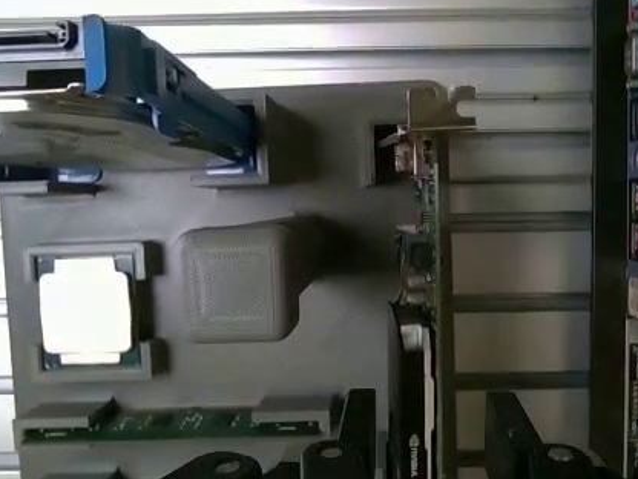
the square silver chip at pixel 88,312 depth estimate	29.2 cm
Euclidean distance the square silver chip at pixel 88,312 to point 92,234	3.9 cm
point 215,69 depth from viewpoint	30.1 cm
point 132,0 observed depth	30.4 cm
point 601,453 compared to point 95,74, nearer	point 95,74
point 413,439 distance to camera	21.7 cm
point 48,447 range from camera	28.2 cm
